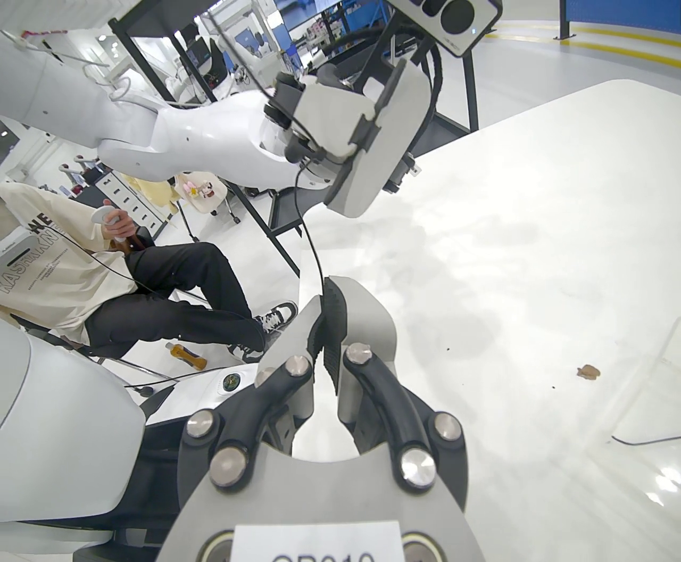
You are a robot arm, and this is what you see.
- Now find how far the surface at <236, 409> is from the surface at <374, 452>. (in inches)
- 1.5 inches
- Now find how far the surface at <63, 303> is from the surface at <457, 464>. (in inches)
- 36.6 inches
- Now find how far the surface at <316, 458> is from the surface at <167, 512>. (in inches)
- 23.9 inches
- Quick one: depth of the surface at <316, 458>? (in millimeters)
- 217 millimeters
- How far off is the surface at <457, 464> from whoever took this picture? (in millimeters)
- 60 millimeters
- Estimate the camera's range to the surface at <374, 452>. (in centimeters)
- 6.2 centimeters
